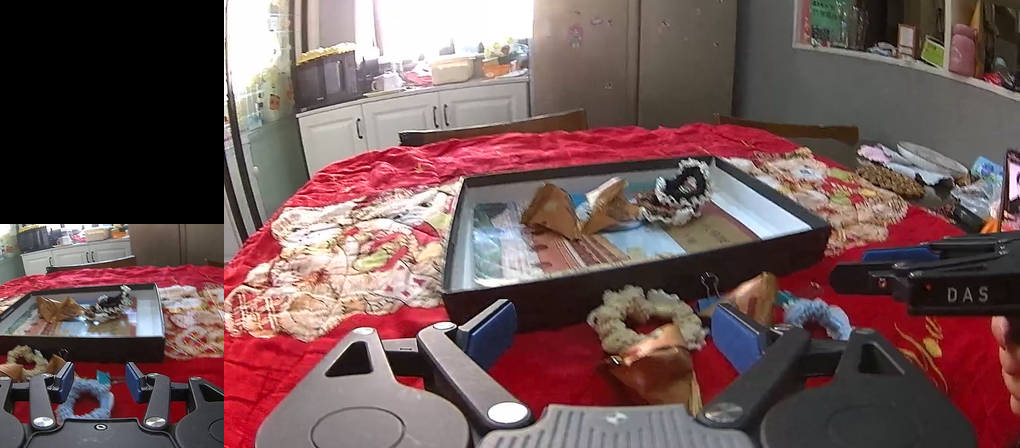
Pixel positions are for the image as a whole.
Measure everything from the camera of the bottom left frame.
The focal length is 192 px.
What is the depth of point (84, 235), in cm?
205.1
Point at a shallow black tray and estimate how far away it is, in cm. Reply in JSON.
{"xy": [76, 348], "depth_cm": 25.6}
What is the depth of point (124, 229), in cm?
184.0
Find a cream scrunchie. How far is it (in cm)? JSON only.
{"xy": [25, 357], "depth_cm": 26.7}
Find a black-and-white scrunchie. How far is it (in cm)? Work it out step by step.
Location: (110, 307)
Edges: (86, 318), (129, 296)
Size in the image = sqrt((129 - 86)^2 + (318 - 296)^2) = 48 px
True size ≈ 8.8 cm
Distance from the camera = focal length * true size / size in the image = 192 * 8.8 / 48 = 35.2 cm
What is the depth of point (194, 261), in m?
1.32
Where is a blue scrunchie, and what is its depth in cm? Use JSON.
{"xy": [87, 402], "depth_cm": 19.6}
